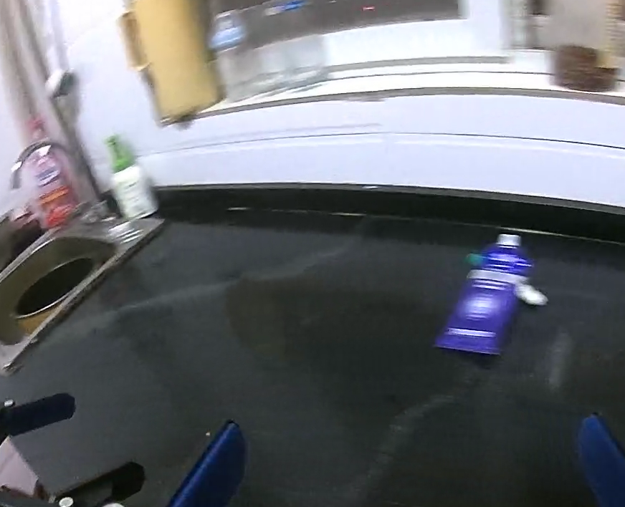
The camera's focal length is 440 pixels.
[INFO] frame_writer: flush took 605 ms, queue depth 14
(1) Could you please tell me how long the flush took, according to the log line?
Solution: The flush took 605 ms.
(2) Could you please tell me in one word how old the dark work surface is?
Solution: Unknown
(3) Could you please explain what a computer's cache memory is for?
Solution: Cache memory keeps frequently used data close to the processor so it can be reached faster.
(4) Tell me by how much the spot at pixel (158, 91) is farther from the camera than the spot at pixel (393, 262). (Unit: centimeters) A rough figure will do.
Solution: ~20 cm
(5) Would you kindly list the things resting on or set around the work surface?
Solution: There is a purple tube, a sink with a tap, a white bottle with a green top, a pinkish-red bottle, and some clear bottles on a windowsill.
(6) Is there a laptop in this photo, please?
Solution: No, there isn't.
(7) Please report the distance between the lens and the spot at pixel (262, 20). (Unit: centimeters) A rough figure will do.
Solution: ~61 cm
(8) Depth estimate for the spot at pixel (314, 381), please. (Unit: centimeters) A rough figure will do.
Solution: ~38 cm
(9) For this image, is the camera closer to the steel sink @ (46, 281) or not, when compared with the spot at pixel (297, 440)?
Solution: No
